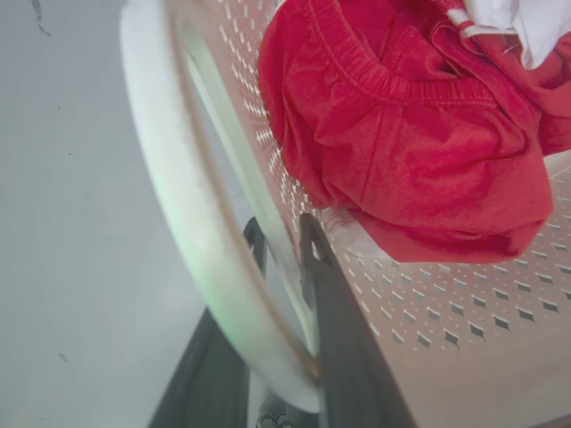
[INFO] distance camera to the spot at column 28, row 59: 11.8 inches.
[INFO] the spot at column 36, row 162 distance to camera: 12.7 inches.
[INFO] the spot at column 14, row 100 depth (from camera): 12.2 inches.
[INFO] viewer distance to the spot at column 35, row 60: 11.8 inches.
